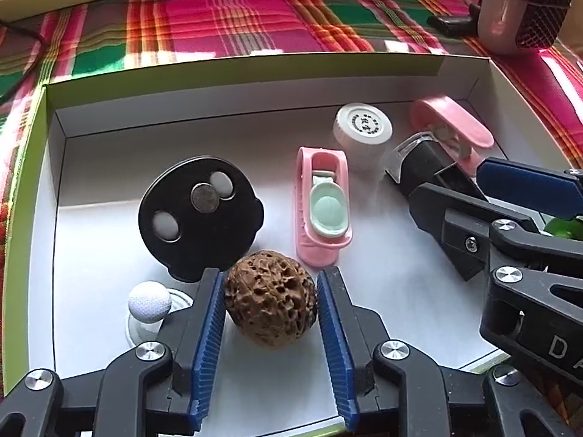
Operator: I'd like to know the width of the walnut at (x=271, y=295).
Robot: around 0.027m
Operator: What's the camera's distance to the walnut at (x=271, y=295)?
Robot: around 0.103m
